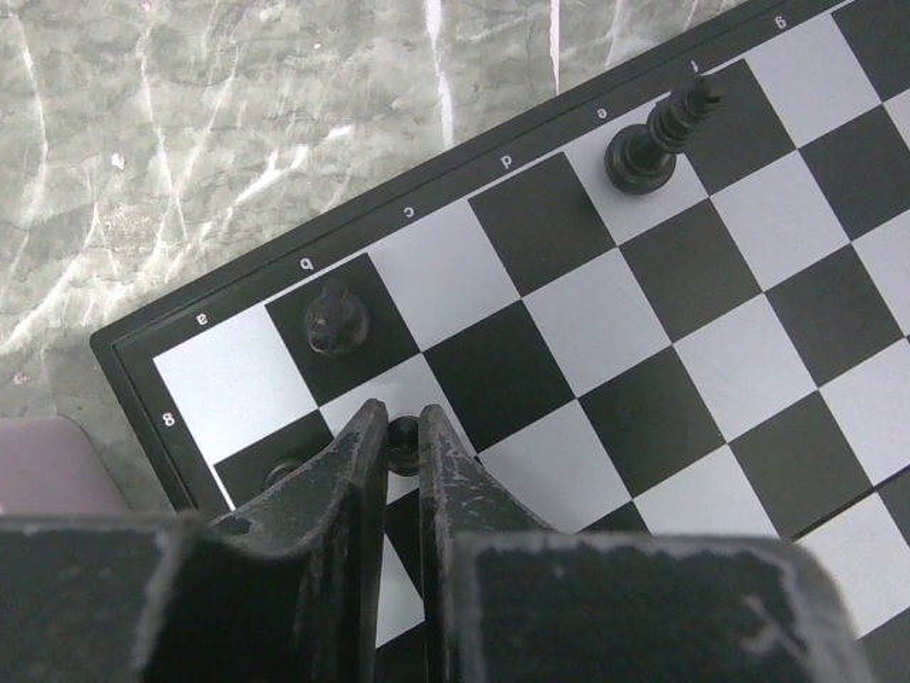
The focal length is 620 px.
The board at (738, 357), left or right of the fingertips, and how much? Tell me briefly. 93 millimetres to the right, approximately.
